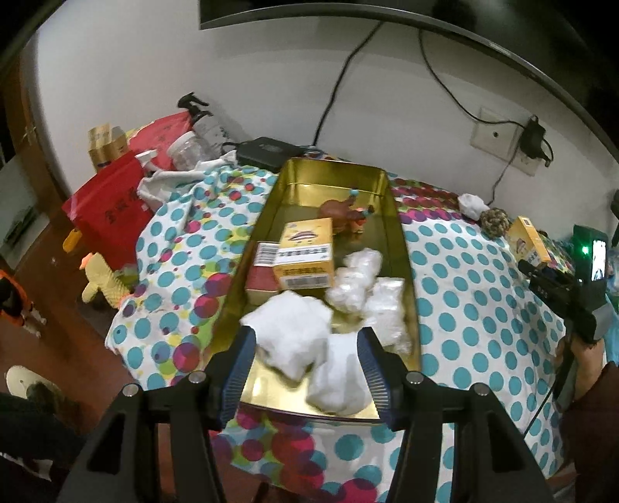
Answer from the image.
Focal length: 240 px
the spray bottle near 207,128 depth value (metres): 0.417
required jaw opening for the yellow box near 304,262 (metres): 0.050
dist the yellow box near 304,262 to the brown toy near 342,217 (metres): 0.102
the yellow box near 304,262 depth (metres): 0.201
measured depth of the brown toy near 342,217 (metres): 0.274
